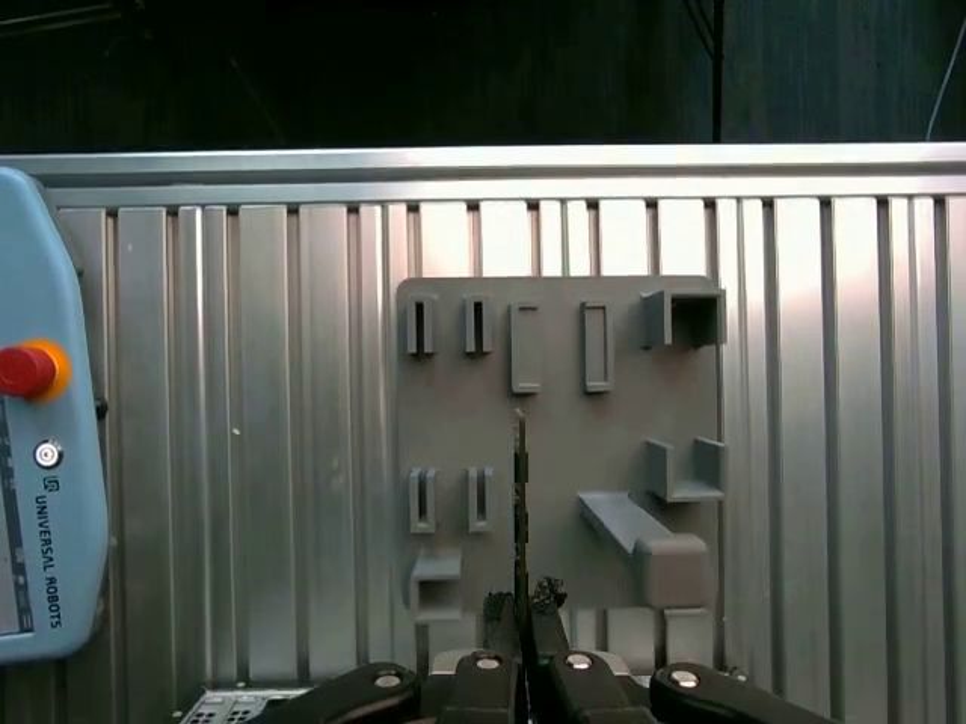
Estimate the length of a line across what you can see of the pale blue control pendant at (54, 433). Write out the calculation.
Physical size ≈ 25.8 cm
Endpoints: (54, 222), (54, 658)
Size in pixels = 658 − 222 = 436 px
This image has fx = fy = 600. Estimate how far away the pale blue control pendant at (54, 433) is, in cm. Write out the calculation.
Depth = focal length × physical size ÷ size in pixels = 600 × 25.8 ÷ 436 = 35.5 cm
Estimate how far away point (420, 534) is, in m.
0.39
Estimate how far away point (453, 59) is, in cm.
120.8
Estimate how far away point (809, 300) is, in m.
0.40
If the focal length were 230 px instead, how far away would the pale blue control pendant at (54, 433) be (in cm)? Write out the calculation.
Depth = focal length × physical size ÷ size in pixels = 230 × 25.8 ÷ 436 = 13.6 cm
